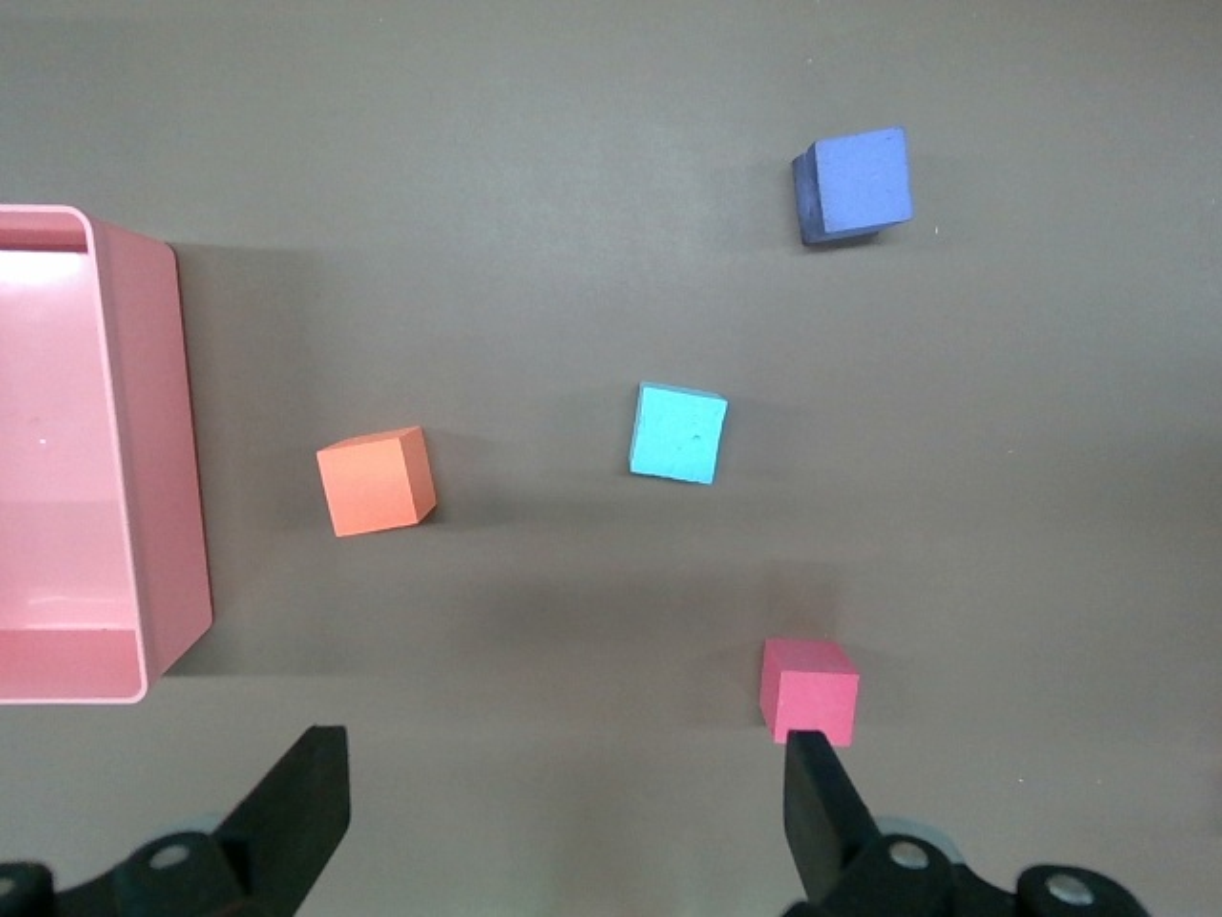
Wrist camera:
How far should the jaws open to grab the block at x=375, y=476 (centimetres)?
It's about 7.5 centimetres across.
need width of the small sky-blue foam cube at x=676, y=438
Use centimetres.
Approximately 5.9 centimetres.
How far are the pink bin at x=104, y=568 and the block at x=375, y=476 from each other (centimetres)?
Roughly 26.2 centimetres.
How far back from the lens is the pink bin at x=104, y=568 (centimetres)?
It's roughly 58.3 centimetres from the lens.
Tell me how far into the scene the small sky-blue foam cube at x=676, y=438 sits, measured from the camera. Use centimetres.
Roughly 50.9 centimetres from the viewpoint.
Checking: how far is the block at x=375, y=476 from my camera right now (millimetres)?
Depth: 509 millimetres.
